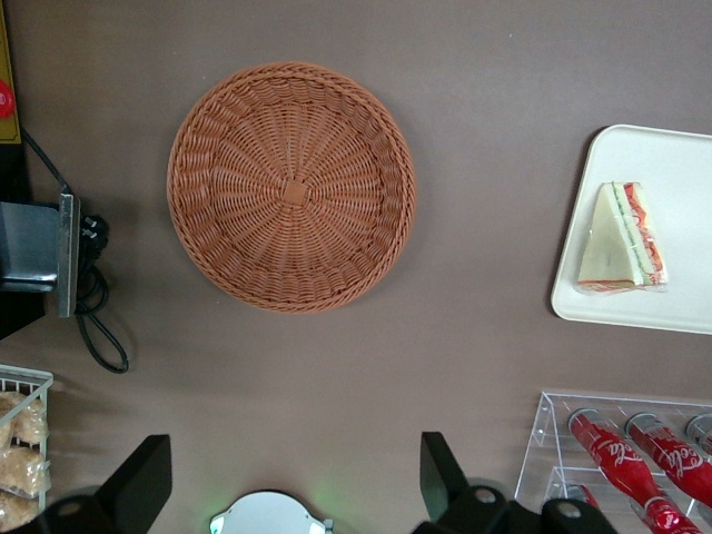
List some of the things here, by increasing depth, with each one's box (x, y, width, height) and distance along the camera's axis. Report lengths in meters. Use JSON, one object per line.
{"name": "metal bracket", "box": [0, 188, 80, 130], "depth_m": 0.506}
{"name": "wrapped sandwich", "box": [577, 182, 91, 111], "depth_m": 0.515}
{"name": "round brown wicker basket", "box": [168, 63, 248, 250], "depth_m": 0.540}
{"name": "red soda bottle", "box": [568, 408, 113, 122], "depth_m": 0.549}
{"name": "white rectangular tray", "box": [552, 125, 160, 209], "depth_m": 0.556}
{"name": "red soda bottle", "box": [625, 413, 87, 93], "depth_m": 0.565}
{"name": "plastic wrapped bread", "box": [0, 392, 48, 52], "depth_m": 0.609}
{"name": "white wire basket", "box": [0, 365, 53, 146], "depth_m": 0.620}
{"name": "red soda bottle", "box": [561, 483, 39, 25], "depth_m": 0.621}
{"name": "clear plastic bin", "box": [515, 393, 197, 141], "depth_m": 0.686}

